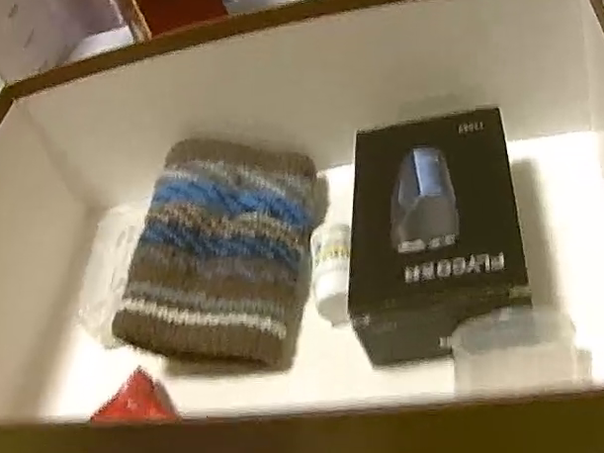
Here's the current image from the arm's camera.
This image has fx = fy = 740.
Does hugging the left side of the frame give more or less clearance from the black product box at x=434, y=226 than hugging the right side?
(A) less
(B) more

(B)

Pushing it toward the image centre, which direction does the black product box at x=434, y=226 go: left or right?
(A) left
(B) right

(A)

